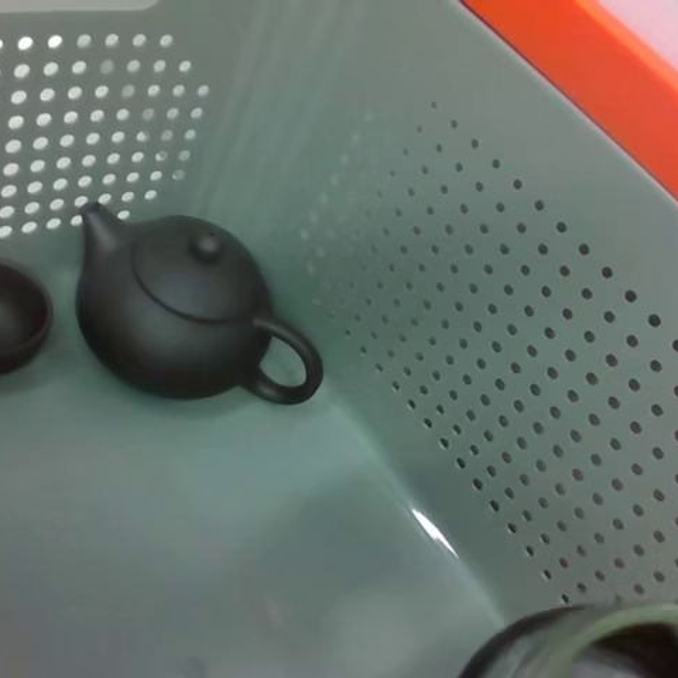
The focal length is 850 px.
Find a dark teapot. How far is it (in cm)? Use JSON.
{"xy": [175, 317], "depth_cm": 31.7}
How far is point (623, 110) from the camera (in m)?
0.25
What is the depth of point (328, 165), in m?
0.34
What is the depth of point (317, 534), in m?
0.33
